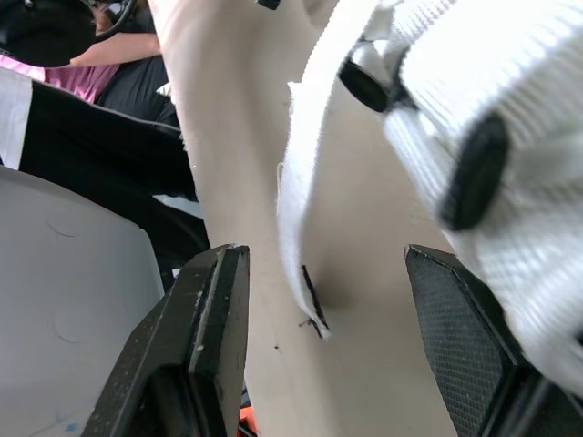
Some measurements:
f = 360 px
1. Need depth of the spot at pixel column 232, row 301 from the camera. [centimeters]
That's 7.0cm.
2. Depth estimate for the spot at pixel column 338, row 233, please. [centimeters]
11.7cm from the camera.
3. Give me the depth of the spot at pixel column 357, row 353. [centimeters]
That's 10.3cm.
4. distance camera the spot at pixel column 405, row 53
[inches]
Around 2.4in.
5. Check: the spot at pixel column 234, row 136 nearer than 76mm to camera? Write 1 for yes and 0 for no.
0
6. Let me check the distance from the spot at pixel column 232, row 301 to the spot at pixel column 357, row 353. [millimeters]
It comes to 50mm.
